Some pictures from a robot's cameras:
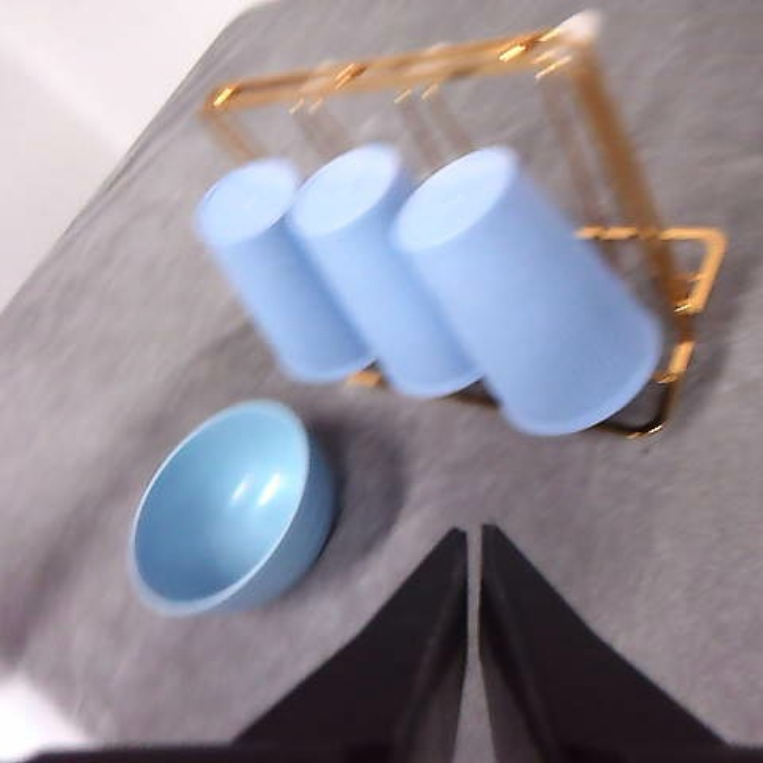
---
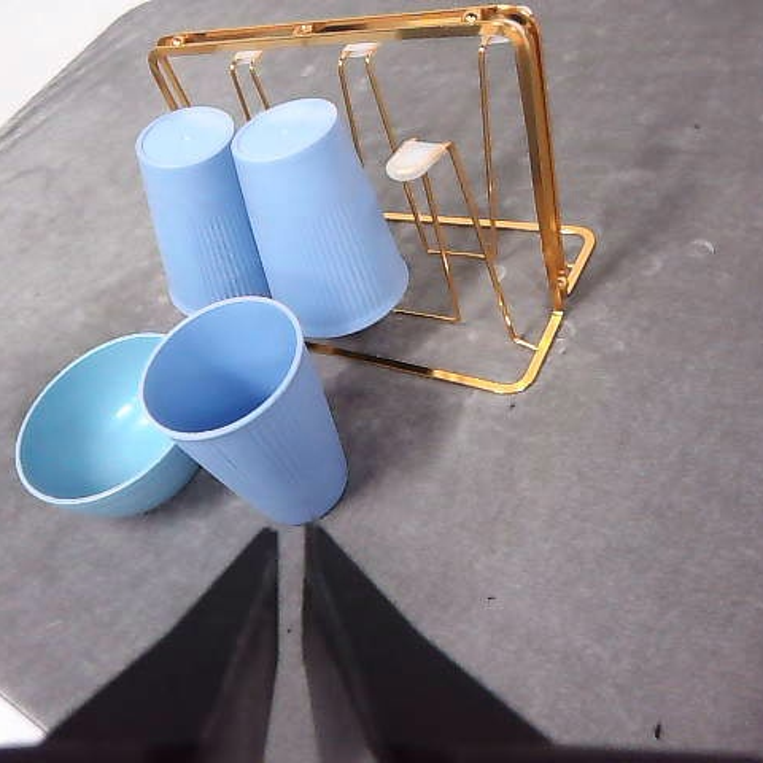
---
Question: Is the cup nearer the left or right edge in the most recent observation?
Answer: Left

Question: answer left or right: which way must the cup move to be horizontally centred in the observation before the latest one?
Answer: Left

